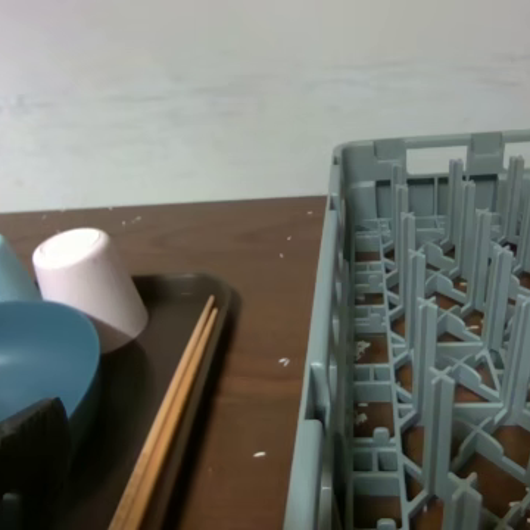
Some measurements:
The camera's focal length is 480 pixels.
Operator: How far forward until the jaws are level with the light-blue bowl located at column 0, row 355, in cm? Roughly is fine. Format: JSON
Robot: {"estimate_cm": 23}
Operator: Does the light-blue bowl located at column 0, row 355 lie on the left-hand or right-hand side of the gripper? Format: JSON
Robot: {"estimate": "left"}
